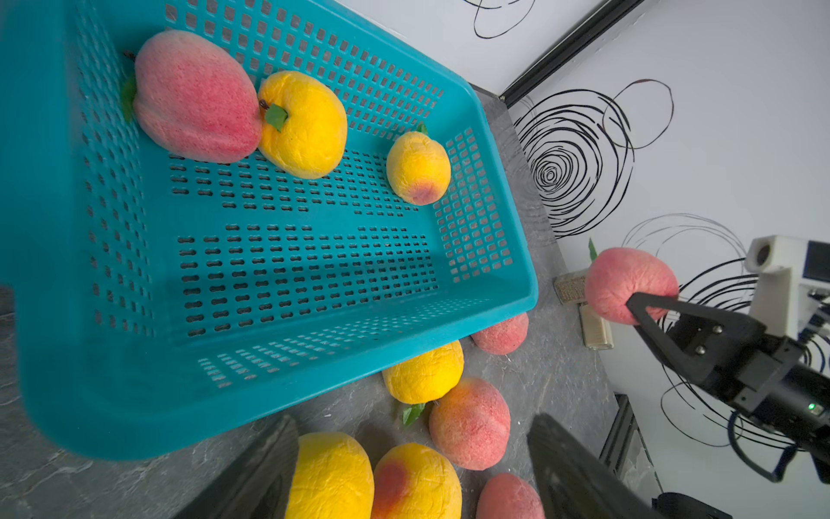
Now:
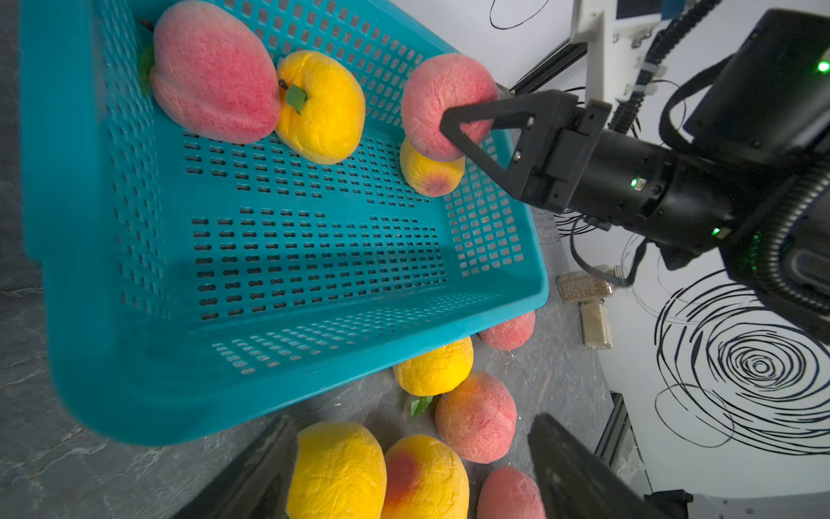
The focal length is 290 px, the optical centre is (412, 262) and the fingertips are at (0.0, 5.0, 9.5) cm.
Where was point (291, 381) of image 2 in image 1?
[268, 392]
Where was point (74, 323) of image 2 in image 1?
[45, 344]
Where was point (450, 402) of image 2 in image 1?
[442, 409]
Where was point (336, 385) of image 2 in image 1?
[314, 395]
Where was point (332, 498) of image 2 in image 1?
[315, 509]
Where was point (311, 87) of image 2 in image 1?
[291, 105]
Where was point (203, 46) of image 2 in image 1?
[181, 73]
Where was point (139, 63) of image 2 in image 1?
[122, 92]
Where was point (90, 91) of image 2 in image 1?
[64, 121]
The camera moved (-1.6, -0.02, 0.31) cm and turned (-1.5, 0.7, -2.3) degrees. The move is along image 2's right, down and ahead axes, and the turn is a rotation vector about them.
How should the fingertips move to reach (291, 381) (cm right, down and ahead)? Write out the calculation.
In image 1: (268, 392)
Lens distortion: small
Corrected for the turn = (268, 392) rotated by (1.5, -0.7, 2.3) degrees = (260, 378)
Disparity in x = 260 - 291 = -31 px
Pixels from centre = 260 - 412 = -152 px
Depth = (focal length · move right - pixels from centre · move ahead) / disparity = (290 · (-1.6) - (-152) · 0.31) / (-31) = (-464 - (-47.12)) / (-31) = -416.88 / (-31) = 13.4 cm
Right of the camera ≈ -5.6 cm
Down from the camera ≈ 5.2 cm
Offset = (right, down, depth) - fingertips = (-5.6, 5.2, 13.4) - (0.0, 5.0, 9.5) = (-5.6, 0.2, 3.9) cm
Between the fingers? no
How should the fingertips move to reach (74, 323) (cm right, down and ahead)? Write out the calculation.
In image 1: (45, 344)
Lens distortion: small
Corrected for the turn = (45, 344) rotated by (1.5, -0.7, 2.3) degrees = (35, 322)
Disparity in x = 35 - 74 = -39 px
Pixels from centre = 35 - 412 = -377 px
Depth = (focal length · move right - pixels from centre · move ahead) / disparity = (290 · (-1.6) - (-377) · 0.31) / (-39) = (-464 - (-116.87)) / (-39) = -347.13 / (-39) = 8.9 cm
Right of the camera ≈ -10.4 cm
Down from the camera ≈ 1.7 cm
Offset = (right, down, depth) - fingertips = (-10.4, 1.7, 8.9) - (0.0, 5.0, 9.5) = (-10.4, -3.3, -0.6) cm
Between the fingers? no
